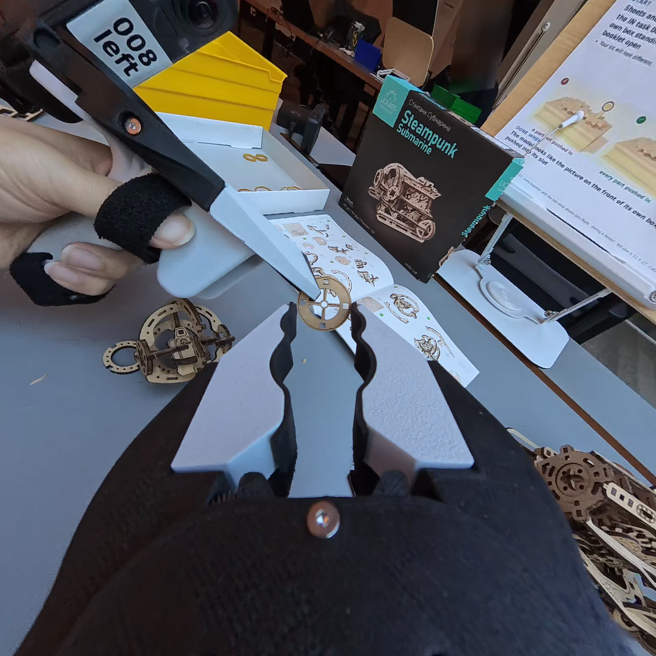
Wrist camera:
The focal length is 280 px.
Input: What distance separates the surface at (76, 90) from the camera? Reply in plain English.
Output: The surface at (76, 90) is at a depth of 10.9 cm.
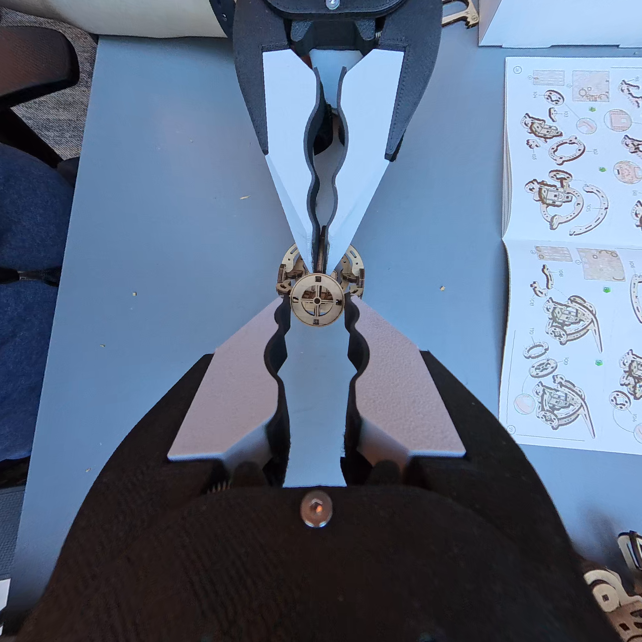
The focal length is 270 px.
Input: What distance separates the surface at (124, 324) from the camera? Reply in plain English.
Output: The surface at (124, 324) is at a depth of 21.5 cm.
